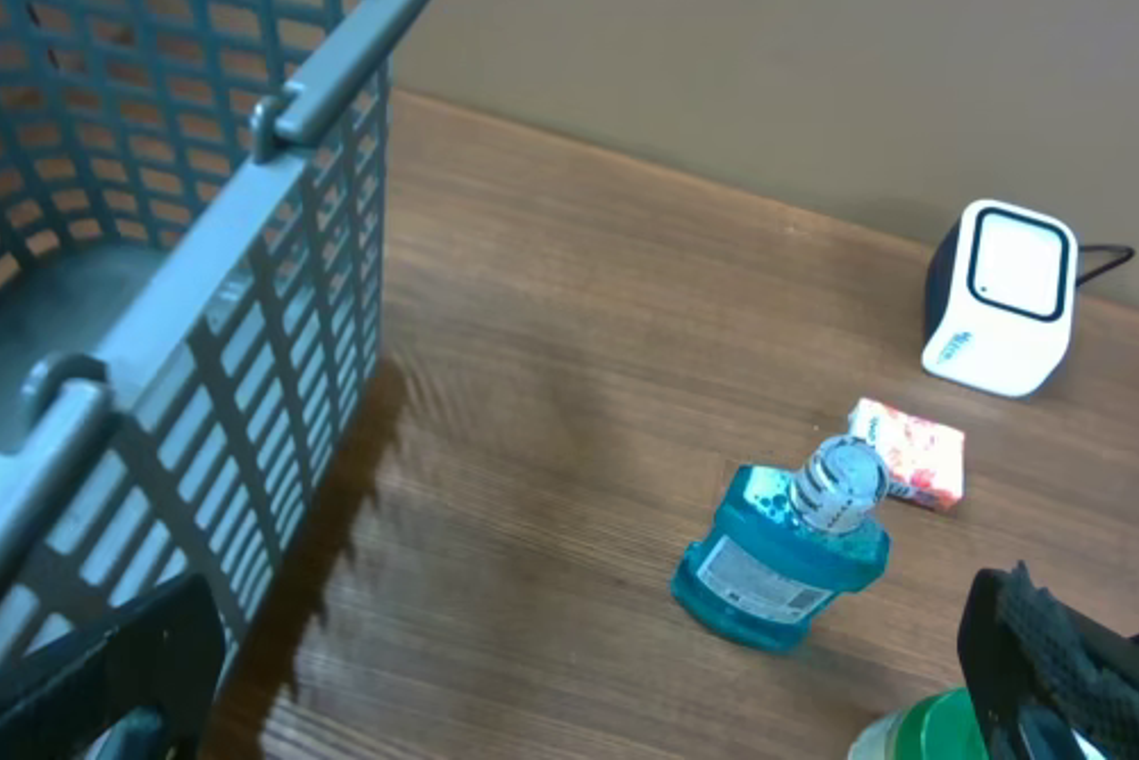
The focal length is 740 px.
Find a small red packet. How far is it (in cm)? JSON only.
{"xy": [919, 444], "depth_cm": 48.5}
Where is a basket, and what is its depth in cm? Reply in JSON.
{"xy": [126, 87], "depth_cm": 39.6}
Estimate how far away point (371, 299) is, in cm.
39.6
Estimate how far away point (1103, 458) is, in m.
0.540
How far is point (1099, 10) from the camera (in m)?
0.499
